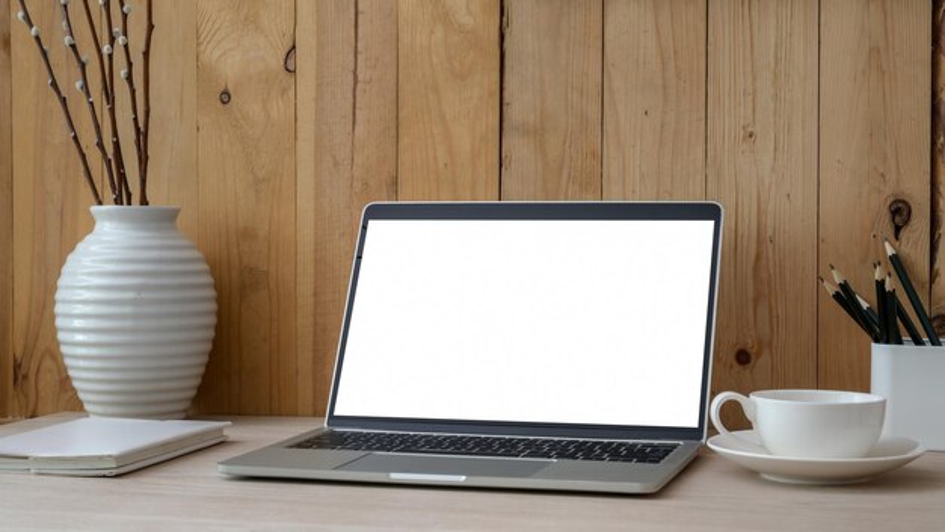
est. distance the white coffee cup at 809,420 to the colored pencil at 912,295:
0.6ft.
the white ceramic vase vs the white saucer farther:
The white ceramic vase.
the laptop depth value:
4.7ft.
